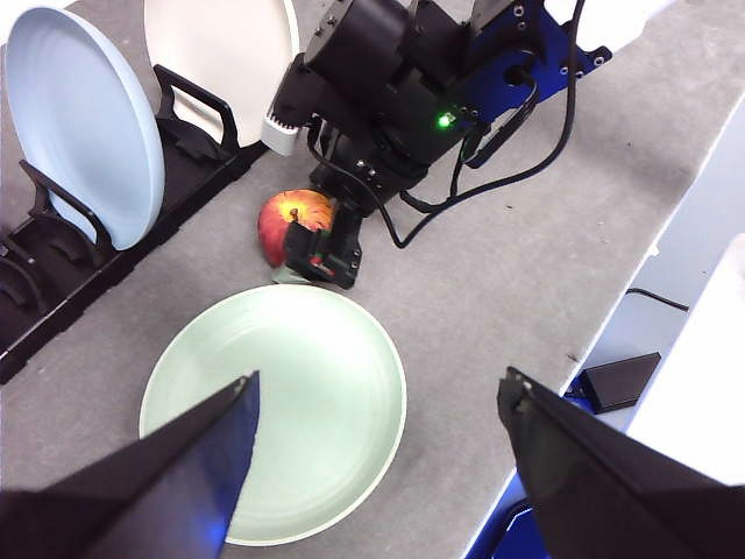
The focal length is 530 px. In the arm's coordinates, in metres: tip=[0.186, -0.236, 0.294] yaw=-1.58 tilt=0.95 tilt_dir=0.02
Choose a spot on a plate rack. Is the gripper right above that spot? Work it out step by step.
Plate rack: at (70, 280)
Spot straight below the gripper: (401, 549)
Gap right in the picture ~ -0.291 m
Gap up in the picture ~ 0.218 m
Picture right, in the arm's axes = (cos(yaw), sin(yaw)) = (cos(-1.58), sin(-1.58)) = (-0.009, -1.000)
Picture up, in the arm's axes = (-sin(yaw), cos(yaw)) = (1.000, -0.009)
Move = gap right * picture right + gap up * picture up = -0.291 * (-0.009, -1.000) + 0.218 * (1.000, -0.009) = (0.221, 0.289) m
New position = tip + move = (0.186, -0.236) + (0.221, 0.289) = (0.407, 0.053) m
Length of the move = sqrt(0.221**2 + 0.289**2) = 0.364 m
Lined up (within 0.02 m)? 0.364 >= 0.02, so no
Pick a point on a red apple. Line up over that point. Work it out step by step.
Red apple: at (288, 218)
Spot straight below the gripper: (401, 549)
Gap right in the picture ~ -0.086 m
Gap up in the picture ~ 0.241 m
Picture right, in the arm's axes = (cos(yaw), sin(yaw)) = (cos(-1.58), sin(-1.58)) = (-0.009, -1.000)
Picture up, in the arm's axes = (-sin(yaw), cos(yaw)) = (1.000, -0.009)
Move = gap right * picture right + gap up * picture up = -0.086 * (-0.009, -1.000) + 0.241 * (1.000, -0.009) = (0.242, 0.084) m
New position = tip + move = (0.186, -0.236) + (0.242, 0.084) = (0.428, -0.152) m
Length of the move = sqrt(0.242**2 + 0.084**2) = 0.256 m
Lined up to begin with (within 0.02 m)? 0.256 >= 0.02, so no
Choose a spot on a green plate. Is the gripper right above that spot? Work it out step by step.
Green plate: at (278, 430)
Spot straight below the gripper: (401, 549)
Gap right in the picture ~ -0.092 m
Gap up in the picture ~ 0.082 m
Picture right, in the arm's axes = (cos(yaw), sin(yaw)) = (cos(-1.58), sin(-1.58)) = (-0.009, -1.000)
Picture up, in the arm's axes = (-sin(yaw), cos(yaw)) = (1.000, -0.009)
Move = gap right * picture right + gap up * picture up = -0.092 * (-0.009, -1.000) + 0.082 * (1.000, -0.009) = (0.083, 0.091) m
New position = tip + move = (0.186, -0.236) + (0.083, 0.091) = (0.269, -0.145) m
Length of the move = sqrt(0.083**2 + 0.091**2) = 0.123 m
Lined up (within 0.02 m)? 0.123 >= 0.02, so no
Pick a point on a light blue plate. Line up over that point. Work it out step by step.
Light blue plate: at (86, 128)
Spot straight below the gripper: (401, 549)
Gap right in the picture ~ -0.263 m
Gap up in the picture ~ 0.321 m
Picture right, in the arm's axes = (cos(yaw), sin(yaw)) = (cos(-1.58), sin(-1.58)) = (-0.009, -1.000)
Picture up, in the arm's axes = (-sin(yaw), cos(yaw)) = (1.000, -0.009)
Move = gap right * picture right + gap up * picture up = -0.263 * (-0.009, -1.000) + 0.321 * (1.000, -0.009) = (0.323, 0.260) m
New position = tip + move = (0.186, -0.236) + (0.323, 0.260) = (0.509, 0.024) m
Length of the move = sqrt(0.323**2 + 0.260**2) = 0.415 m
Lined up to begin with (within 0.02 m)? 0.415 >= 0.02, so no
